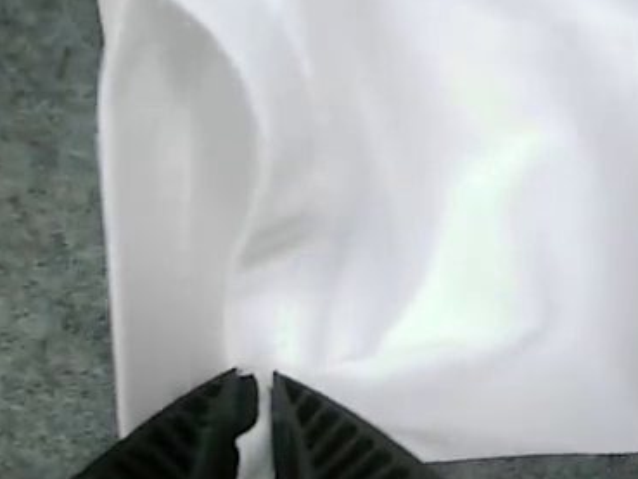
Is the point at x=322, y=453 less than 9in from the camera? Yes.
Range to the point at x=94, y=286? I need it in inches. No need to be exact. 6
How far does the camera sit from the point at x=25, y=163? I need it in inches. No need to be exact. 6
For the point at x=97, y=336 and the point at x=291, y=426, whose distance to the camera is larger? point at x=97, y=336
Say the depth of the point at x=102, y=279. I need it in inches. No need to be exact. 6
